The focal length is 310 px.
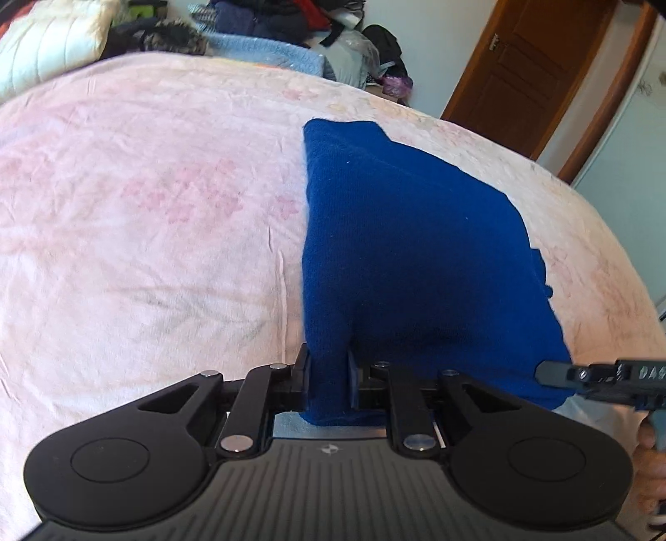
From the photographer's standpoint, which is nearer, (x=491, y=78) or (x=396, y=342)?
(x=396, y=342)

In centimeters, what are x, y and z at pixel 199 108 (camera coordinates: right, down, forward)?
(-14.1, -18.1, 28.2)

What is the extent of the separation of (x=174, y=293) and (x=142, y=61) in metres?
0.459

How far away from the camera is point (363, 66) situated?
4.712 ft

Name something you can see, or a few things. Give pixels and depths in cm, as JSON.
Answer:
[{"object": "pink flowered bed sheet", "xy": [145, 217], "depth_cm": 17.6}, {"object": "blue knit garment", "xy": [408, 249], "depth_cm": 17.8}, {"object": "brown wooden door", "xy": [532, 70], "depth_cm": 150.4}]

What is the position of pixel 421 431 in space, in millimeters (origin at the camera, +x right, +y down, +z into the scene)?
(21, 35, 62)

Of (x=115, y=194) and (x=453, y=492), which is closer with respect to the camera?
(x=453, y=492)

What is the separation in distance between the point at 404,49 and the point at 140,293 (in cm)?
222.4

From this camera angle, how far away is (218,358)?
13.8 cm

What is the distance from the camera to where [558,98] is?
158.4 cm

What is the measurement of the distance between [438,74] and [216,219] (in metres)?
2.224

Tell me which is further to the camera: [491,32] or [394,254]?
[491,32]

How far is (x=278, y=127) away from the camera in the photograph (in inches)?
11.51

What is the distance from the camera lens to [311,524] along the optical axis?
38mm

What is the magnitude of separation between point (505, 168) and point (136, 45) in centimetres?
74.2

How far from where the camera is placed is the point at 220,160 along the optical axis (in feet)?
0.766

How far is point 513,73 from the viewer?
5.163 feet

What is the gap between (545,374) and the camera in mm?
162
